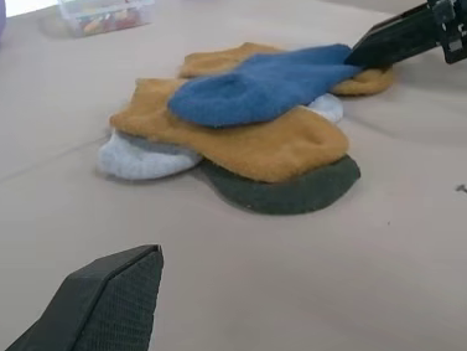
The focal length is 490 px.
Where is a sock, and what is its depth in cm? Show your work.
Pixel: (318, 189)
Opposite edges: (215, 189), (351, 184)
Size in the image = √((351 − 215)² + (189 − 184)²) = 136 px
Actual size ≈ 7.2 cm
Distance = focal length × actual size / size in the image = 490 × 7.2 / 136 = 25.9 cm
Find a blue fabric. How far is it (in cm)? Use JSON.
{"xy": [275, 83], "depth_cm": 31.5}
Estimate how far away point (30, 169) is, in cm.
29.5
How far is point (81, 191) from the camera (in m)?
0.271
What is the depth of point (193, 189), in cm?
26.5
